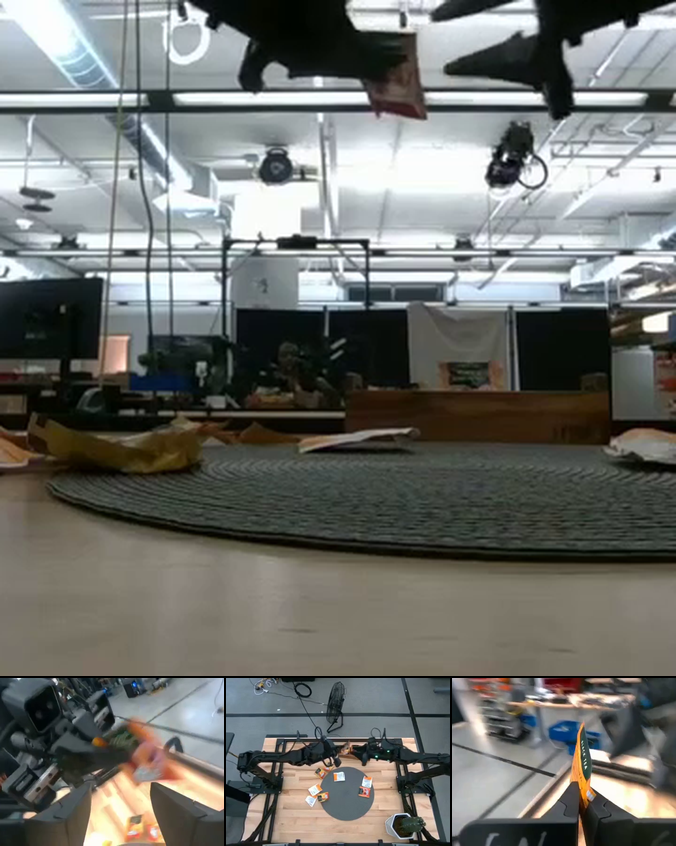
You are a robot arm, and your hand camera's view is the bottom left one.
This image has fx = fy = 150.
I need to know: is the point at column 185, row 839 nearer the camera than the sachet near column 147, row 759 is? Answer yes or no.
yes
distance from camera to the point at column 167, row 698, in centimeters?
349.4cm
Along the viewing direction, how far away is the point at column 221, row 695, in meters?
2.457m
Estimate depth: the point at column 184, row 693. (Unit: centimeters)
322.2cm
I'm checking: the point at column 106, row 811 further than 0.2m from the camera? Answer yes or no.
yes
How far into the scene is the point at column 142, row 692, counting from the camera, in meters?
4.668m
